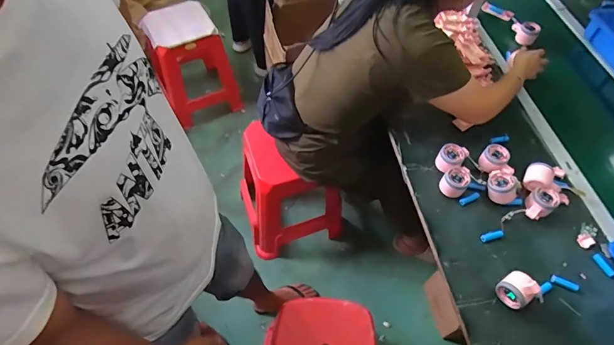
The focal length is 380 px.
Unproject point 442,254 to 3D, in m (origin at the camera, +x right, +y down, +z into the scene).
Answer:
(0.286, 0.173, 0.808)

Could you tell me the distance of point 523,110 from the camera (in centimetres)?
98.6

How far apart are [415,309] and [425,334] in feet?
0.30

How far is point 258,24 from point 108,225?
1403 millimetres

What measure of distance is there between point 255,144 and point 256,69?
750 mm

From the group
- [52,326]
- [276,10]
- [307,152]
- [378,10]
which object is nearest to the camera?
[52,326]

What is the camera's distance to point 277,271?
1456 mm

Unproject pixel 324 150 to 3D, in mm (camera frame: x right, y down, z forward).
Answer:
(47, -61, 1041)

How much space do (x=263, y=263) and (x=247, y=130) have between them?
520 millimetres

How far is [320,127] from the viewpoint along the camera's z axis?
99.8cm

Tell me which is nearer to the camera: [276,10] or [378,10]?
[378,10]

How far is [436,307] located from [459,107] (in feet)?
2.70

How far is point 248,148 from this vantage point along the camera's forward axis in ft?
4.18

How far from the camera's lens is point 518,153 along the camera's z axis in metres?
1.00

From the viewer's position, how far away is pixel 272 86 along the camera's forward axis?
1021 millimetres

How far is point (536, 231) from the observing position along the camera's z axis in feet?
2.74

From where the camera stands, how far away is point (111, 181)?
387 millimetres

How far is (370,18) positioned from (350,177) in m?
0.47

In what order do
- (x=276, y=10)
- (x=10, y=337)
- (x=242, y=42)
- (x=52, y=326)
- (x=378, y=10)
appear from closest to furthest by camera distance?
(x=10, y=337) → (x=52, y=326) → (x=378, y=10) → (x=276, y=10) → (x=242, y=42)

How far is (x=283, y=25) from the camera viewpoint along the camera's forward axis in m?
1.51

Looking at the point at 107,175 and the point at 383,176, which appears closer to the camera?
the point at 107,175

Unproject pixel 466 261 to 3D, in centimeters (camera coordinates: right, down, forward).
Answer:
(33.7, 18.9, 80.7)

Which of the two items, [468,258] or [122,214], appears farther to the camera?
[468,258]
